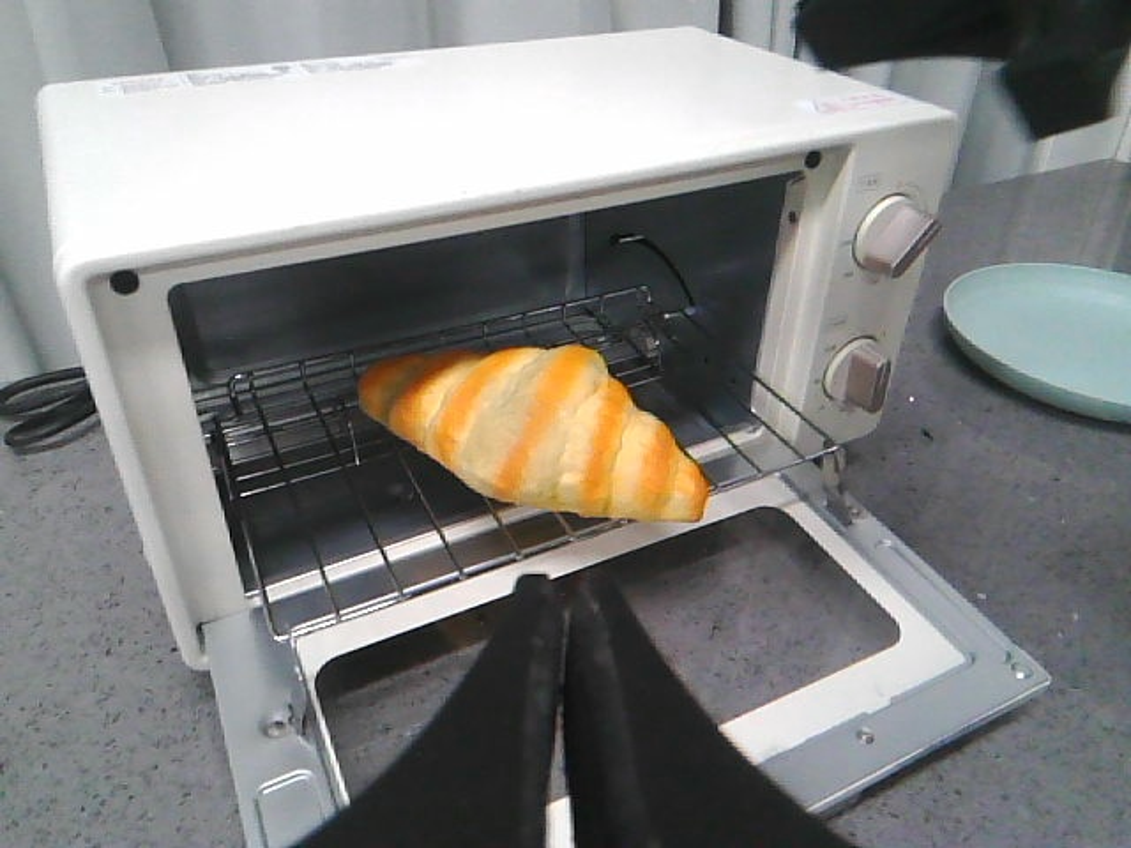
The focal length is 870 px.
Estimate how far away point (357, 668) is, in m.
0.377
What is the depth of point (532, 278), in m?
0.520
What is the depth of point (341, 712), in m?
0.360
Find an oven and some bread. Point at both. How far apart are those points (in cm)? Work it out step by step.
Oven: at (343, 592), depth ~ 36.0 cm
Bread: at (532, 424), depth ~ 33.0 cm
Difference across the image ~ 10.6 cm
Depth difference = 36.0 - 33.0 = 3.0 cm
Total distance = sqrt(difference across the image**2 + depth difference**2) = sqrt(10.6**2 + 3.0**2) = 11.0 cm
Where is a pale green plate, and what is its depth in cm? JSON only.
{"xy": [1047, 327], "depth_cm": 61.3}
